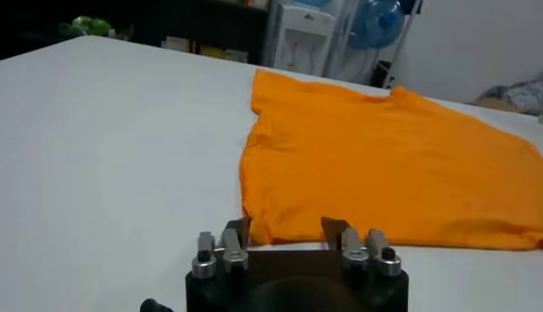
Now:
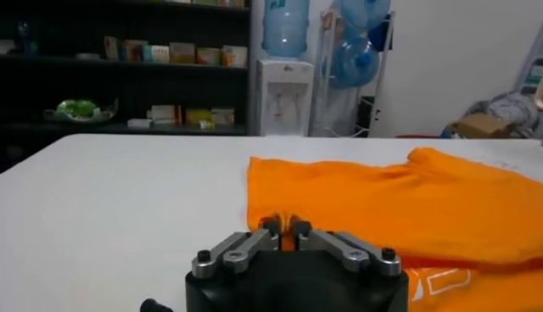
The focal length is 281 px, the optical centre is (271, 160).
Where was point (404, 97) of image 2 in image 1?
[422, 69]
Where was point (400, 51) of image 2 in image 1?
[429, 18]
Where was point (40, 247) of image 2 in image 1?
[64, 107]
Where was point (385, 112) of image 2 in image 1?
[399, 81]
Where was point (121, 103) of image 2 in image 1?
[137, 29]
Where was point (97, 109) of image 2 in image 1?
[112, 30]
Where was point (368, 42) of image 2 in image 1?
[396, 2]
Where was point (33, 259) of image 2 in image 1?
[59, 114]
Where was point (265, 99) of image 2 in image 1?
[280, 46]
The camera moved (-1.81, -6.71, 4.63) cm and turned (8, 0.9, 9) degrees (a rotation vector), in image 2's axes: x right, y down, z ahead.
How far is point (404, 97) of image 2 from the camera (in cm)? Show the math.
Same point in image 1: (422, 69)
Lens distortion: small
Corrected for the turn = (422, 69) rotated by (-8, -0.9, -9) degrees = (398, 90)
Disparity in y = 90 − 97 = -7 px, too small to triangulate
Estimated depth ≈ 208.0 cm
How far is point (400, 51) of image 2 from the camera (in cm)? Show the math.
Same point in image 1: (429, 18)
Lens distortion: small
Corrected for the turn = (429, 18) rotated by (-8, -0.9, -9) degrees = (394, 45)
Disparity in x = 394 − 400 = -6 px, too small to triangulate
Estimated depth ≈ 195.5 cm
